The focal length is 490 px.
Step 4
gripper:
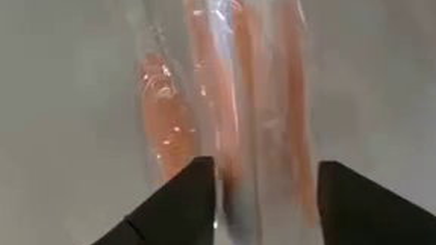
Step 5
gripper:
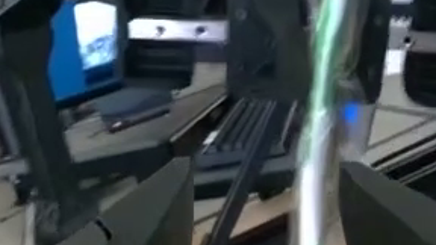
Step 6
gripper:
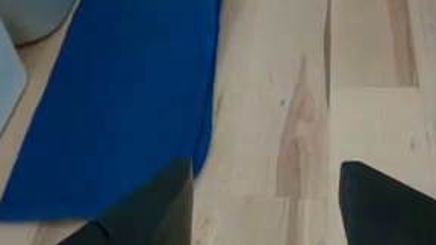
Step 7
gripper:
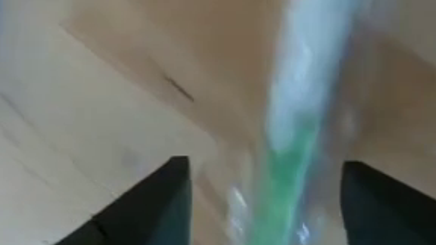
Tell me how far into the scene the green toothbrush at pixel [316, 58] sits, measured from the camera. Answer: 4.2 in
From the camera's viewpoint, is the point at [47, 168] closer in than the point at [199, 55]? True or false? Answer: False
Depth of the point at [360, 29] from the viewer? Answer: 4.0 in
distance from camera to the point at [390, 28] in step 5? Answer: 9.2 in
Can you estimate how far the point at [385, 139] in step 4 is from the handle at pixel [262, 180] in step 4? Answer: 2.0 in
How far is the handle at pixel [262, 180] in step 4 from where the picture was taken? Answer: 4.7 in
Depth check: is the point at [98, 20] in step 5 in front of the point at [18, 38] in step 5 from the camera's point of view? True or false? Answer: False
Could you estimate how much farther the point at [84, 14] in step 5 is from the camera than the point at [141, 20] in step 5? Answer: 26.0 in
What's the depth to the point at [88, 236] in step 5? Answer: 2.8 in
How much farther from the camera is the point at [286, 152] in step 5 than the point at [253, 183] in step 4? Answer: 27.9 in
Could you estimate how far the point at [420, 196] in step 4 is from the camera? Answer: 6.1 in
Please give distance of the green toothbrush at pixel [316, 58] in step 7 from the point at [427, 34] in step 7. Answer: 0.9 in
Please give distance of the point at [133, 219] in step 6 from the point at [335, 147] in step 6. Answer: 6.5 in
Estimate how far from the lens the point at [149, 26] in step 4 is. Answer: 5.7 in
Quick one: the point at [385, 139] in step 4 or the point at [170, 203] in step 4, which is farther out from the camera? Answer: The point at [385, 139] in step 4
